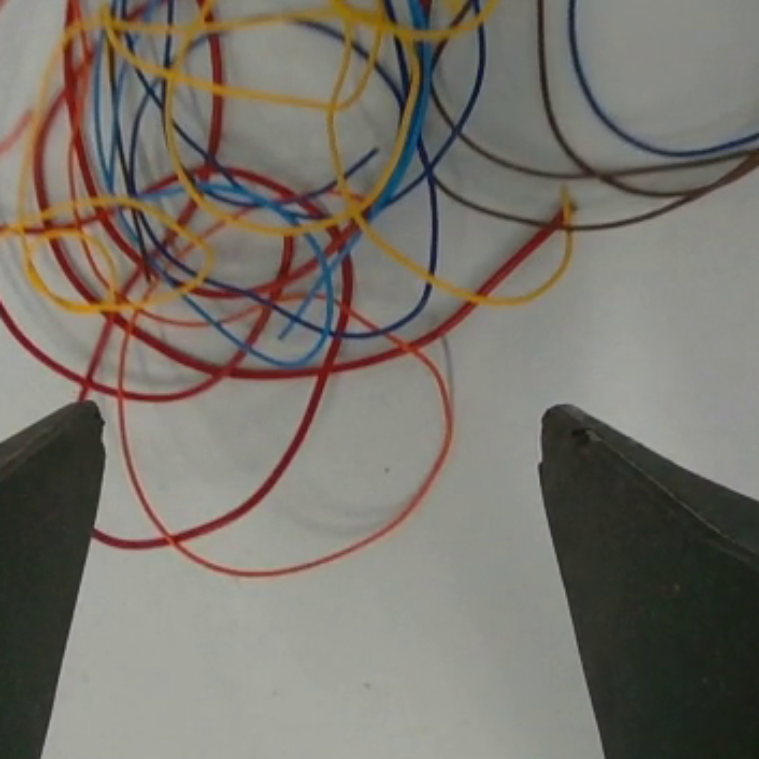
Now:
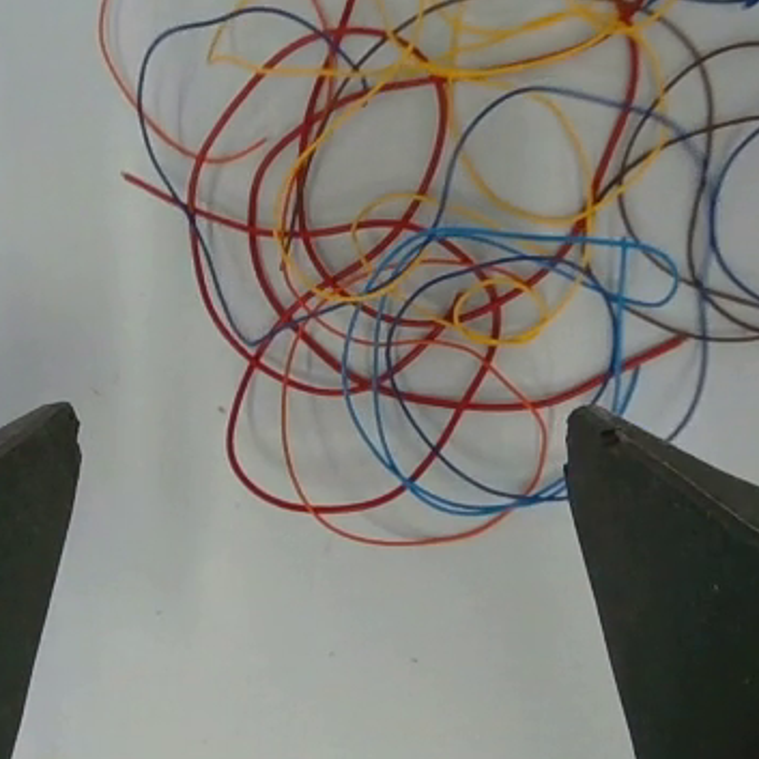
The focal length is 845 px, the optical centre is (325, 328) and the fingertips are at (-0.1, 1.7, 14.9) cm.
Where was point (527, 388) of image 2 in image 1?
[402, 326]
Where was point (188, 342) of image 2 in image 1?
[5, 383]
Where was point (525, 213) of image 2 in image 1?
[338, 112]
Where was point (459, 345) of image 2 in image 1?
[312, 294]
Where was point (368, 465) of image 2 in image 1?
[243, 469]
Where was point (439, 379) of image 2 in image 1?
[297, 344]
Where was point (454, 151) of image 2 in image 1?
[236, 65]
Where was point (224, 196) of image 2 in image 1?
[10, 195]
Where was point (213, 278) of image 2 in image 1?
[21, 297]
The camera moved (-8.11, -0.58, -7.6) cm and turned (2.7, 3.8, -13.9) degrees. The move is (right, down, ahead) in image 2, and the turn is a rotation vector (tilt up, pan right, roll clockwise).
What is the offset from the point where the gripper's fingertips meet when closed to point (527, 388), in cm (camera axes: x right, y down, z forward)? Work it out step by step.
In image 1: (402, 326)
Lens distortion: small
Without the rotation = (402, 326) rotated by (-2.7, -3.8, 13.9) degrees = (340, 377)
Disparity in x = 340 - 527 = -187 px
Pixels from centre = 340 - 325 = 15 px
Depth = (focal length × move right - pixels from centre × move ahead) / disparity = (845 × (-8.11) - 15 × (-7.6)) / (-187) = (-6852.95 - (-114)) / (-187) = -6738.95 / (-187) = 36.0 cm
Right of the camera = (x - centre x) × depth / focal length = (527 - 325) × 36.0 / 845 = 8.6 cm
Down from the camera = (y - centre y) × depth / focal length = (388 - 328) × 36.0 / 845 = 2.6 cm
Offset = (right, down, depth) - fingertips = (8.6, 2.6, 36.0) - (-0.1, 1.7, 14.9) = (8.7, 0.9, 21.1) cm
If I closed now, would that point be between the fingertips? no
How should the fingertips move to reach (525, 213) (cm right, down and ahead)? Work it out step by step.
In image 1: (338, 112)
Lens distortion: small
Without the rotation = (338, 112) rotated by (-2.7, -3.8, 13.9) degrees = (329, 156)
Disparity in x = 329 - 525 = -196 px
Pixels from centre = 329 - 325 = 4 px
Depth = (focal length × move right - pixels from centre × move ahead) / disparity = (845 × (-8.11) - 4 × (-7.6)) / (-196) = (-6852.95 - (-30.4)) / (-196) = -6822.55 / (-196) = 34.8 cm
Right of the camera = (x - centre x) × depth / focal length = (525 - 325) × 34.8 / 845 = 8.2 cm
Down from the camera = (y - centre y) × depth / focal length = (213 - 328) × 34.8 / 845 = -4.7 cm
Offset = (right, down, depth) - fingertips = (8.2, -4.7, 34.8) - (-0.1, 1.7, 14.9) = (8.3, -6.4, 19.9) cm
If I closed now, would that point be between the fingertips? no
